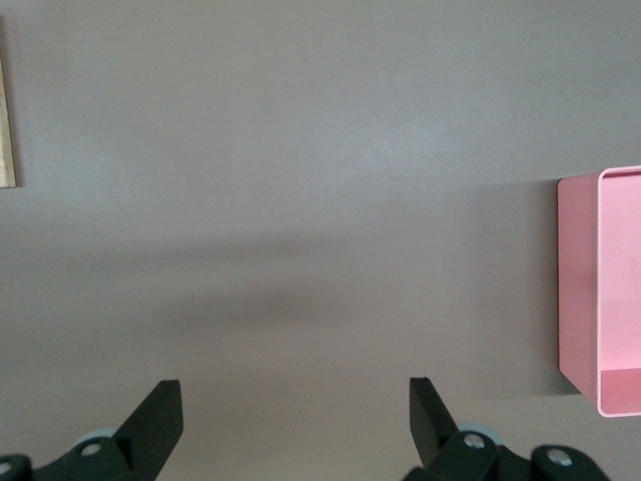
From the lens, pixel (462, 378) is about 60.4 centimetres away.
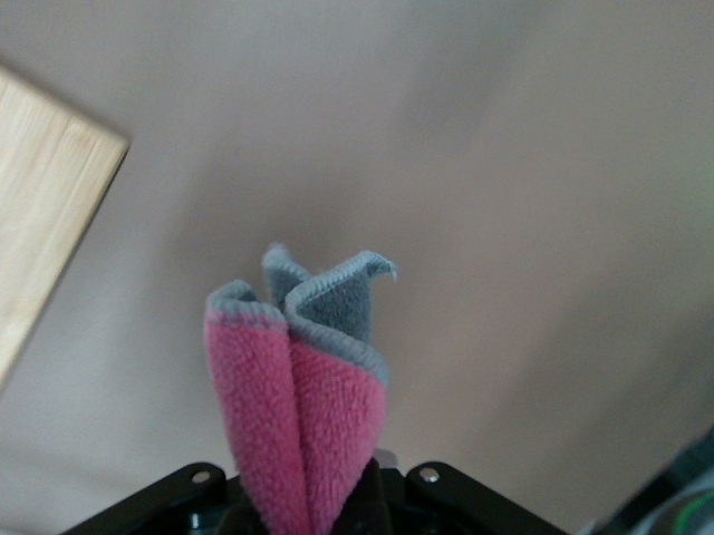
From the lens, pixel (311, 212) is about 41.1 centimetres away.
